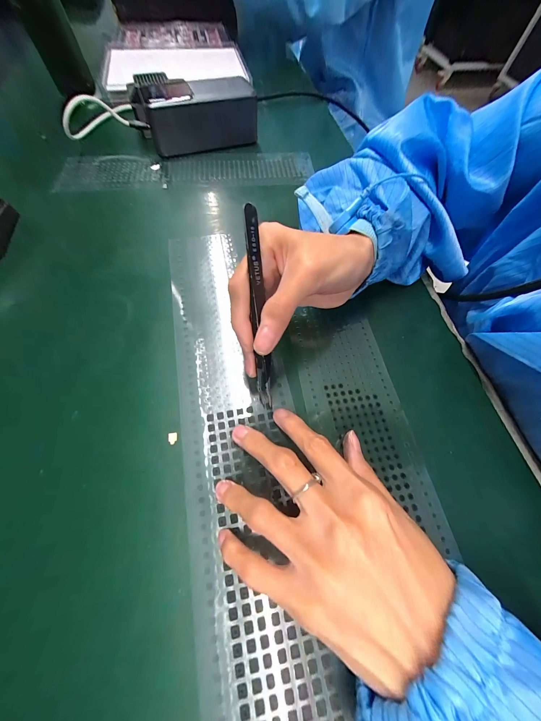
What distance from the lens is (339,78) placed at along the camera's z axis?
1.784 feet

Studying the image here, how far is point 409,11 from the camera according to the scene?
47.2 cm

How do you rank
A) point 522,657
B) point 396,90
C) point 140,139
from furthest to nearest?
1. point 396,90
2. point 140,139
3. point 522,657

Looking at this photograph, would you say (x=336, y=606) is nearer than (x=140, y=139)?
Yes

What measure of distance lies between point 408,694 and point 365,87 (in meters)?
0.898

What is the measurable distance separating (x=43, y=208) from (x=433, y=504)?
435 mm

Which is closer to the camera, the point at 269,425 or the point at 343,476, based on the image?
the point at 343,476

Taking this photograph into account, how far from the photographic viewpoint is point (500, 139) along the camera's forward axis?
17.6 cm

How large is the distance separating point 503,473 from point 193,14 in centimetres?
86.7

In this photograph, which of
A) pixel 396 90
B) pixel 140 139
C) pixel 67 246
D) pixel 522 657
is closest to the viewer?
pixel 522 657

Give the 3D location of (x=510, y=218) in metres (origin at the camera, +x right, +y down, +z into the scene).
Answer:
(0.180, -0.106, 0.186)

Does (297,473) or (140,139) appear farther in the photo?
(140,139)

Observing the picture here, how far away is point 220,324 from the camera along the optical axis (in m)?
0.211

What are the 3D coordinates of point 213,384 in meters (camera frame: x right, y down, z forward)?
(-0.043, 0.018, 0.186)

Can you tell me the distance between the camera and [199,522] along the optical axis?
0.485ft

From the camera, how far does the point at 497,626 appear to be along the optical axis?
0.309 feet

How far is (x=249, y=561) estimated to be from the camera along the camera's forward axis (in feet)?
0.390

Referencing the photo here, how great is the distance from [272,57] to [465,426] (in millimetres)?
724

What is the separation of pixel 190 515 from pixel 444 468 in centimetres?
21.5

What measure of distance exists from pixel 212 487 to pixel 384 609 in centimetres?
10.2

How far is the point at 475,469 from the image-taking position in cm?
20.8

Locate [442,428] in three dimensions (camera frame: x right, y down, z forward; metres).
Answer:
(0.163, 0.064, 0.234)

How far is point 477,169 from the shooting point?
7.46 inches
